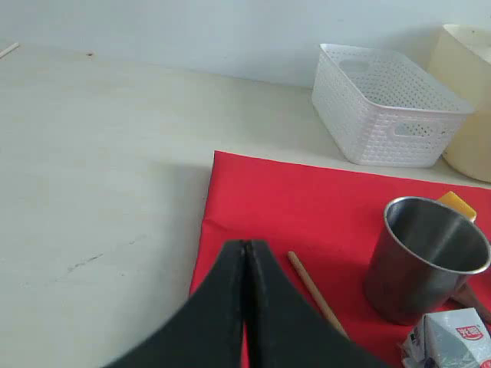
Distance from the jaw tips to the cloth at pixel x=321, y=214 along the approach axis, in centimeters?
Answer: That'd be 24.6 cm.
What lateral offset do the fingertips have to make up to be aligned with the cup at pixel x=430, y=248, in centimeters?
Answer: My estimate is 15.5 cm right.
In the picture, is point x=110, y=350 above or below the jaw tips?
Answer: In the picture, point x=110, y=350 is below the jaw tips.
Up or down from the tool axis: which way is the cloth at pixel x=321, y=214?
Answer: It's down in the gripper's frame.
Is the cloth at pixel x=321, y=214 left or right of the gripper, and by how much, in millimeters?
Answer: About 77 mm right.
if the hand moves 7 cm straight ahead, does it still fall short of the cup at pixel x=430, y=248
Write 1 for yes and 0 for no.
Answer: 1
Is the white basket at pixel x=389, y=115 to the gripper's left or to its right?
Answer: Looks like right.
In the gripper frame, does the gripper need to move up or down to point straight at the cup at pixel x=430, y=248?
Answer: You'd move down.
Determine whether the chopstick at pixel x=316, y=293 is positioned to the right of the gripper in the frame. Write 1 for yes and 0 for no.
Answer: 1
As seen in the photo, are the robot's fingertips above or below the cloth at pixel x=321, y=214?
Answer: The robot's fingertips appear below the cloth at pixel x=321, y=214 in the photo.
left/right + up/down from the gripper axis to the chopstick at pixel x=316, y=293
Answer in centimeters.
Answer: It's 5.8 cm right and 13.5 cm down.
